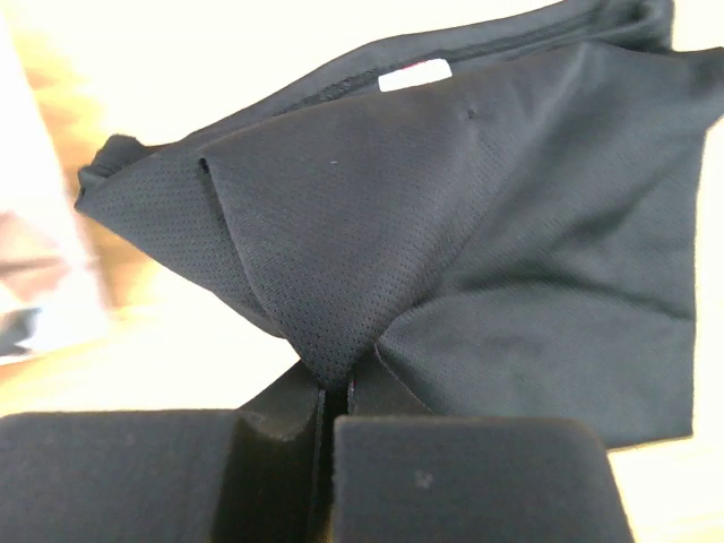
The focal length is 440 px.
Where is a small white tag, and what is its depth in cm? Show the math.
Pixel: (431, 70)
Opposite edges: (379, 83), (450, 66)
Size in the image = sqrt((450 - 379)^2 + (83 - 66)^2) = 73 px
Actual size: about 3.2 cm
Distance = focal length * actual size / size in the image = 440 * 3.2 / 73 = 19.3 cm
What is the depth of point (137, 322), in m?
0.220
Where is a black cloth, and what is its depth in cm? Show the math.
Pixel: (501, 279)
Opposite edges: (87, 166), (693, 228)
Size in the image = sqrt((693 - 87)^2 + (228 - 166)^2) = 609 px
Actual size: about 27.7 cm
Distance = focal length * actual size / size in the image = 440 * 27.7 / 609 = 20.0 cm
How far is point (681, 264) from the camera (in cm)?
21.2
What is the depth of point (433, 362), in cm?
21.5
